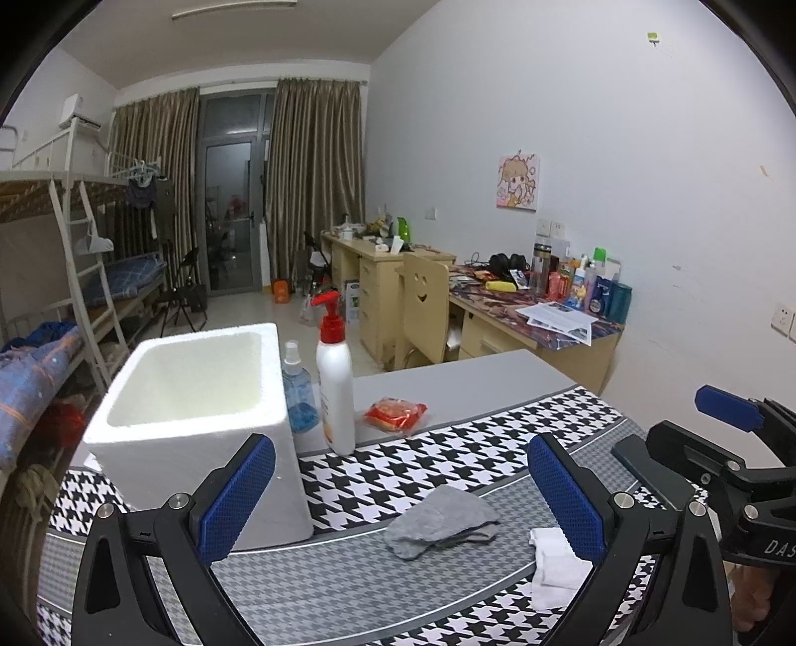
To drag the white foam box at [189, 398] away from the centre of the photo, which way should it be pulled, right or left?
left
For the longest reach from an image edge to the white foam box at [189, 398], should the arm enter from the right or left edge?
right
